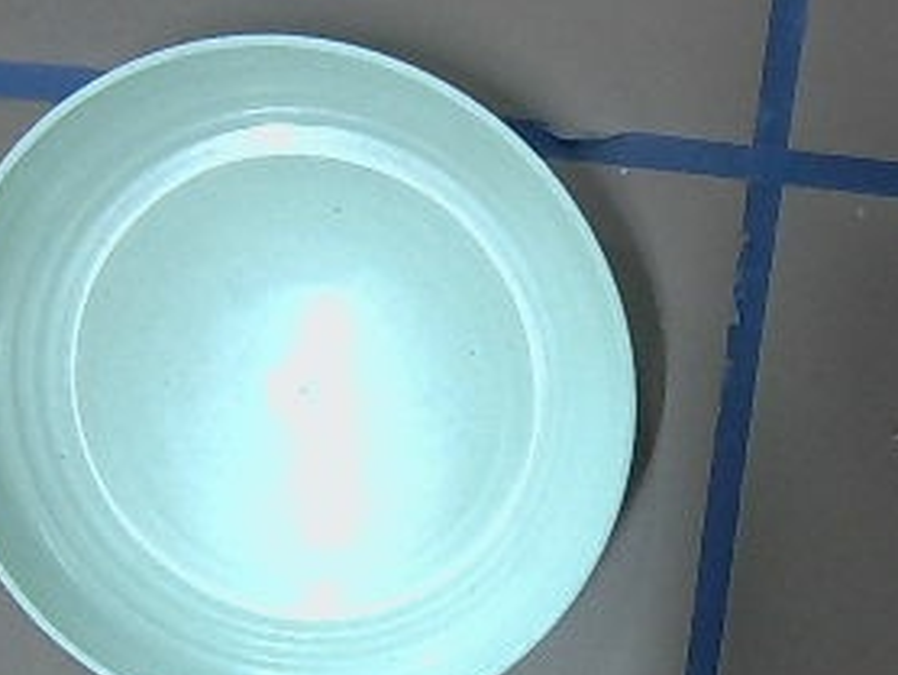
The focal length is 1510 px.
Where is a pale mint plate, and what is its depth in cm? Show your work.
Location: (289, 379)
Edge pixels: (30, 134), (537, 641)
Size in pixels = √((537 - 30)² + (641 - 134)²) = 717 px
Real size ≈ 19.8 cm
Depth = focal length × real size / size in pixels = 1510 × 19.8 / 717 = 41.7 cm
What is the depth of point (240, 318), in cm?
43.8
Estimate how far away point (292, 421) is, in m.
0.444
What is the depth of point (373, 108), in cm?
41.6
